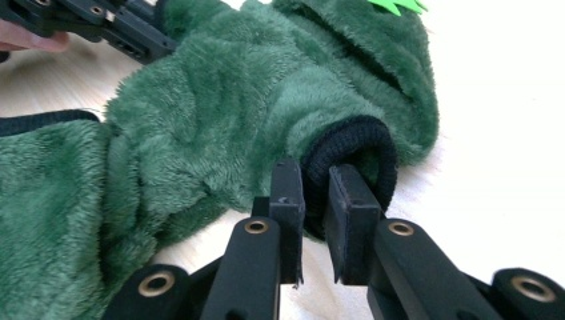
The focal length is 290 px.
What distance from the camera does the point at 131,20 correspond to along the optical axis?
16.1 centimetres

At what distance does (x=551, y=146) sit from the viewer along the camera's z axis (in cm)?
13.8

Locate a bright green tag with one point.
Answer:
[389, 3]

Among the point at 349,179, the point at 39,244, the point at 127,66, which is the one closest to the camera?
the point at 349,179

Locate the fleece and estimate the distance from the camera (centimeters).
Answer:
[220,112], 12.9 centimeters

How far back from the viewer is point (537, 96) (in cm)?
15.2

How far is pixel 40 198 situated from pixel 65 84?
14.2cm

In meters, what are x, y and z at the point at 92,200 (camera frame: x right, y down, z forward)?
(-0.070, 0.015, 0.107)

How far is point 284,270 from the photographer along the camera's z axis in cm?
7.5

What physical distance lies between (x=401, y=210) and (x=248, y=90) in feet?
0.29

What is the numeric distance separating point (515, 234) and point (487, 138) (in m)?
0.05

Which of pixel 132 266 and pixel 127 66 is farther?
pixel 127 66

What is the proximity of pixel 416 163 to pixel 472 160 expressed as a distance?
2.7 cm

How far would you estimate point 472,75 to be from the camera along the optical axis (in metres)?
0.17

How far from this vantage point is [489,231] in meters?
0.12

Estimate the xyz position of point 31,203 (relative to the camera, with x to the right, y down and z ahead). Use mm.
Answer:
(-95, 16, 109)

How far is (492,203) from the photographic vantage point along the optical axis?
129 mm

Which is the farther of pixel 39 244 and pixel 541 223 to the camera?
pixel 541 223

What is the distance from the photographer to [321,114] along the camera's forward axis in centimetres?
10.3
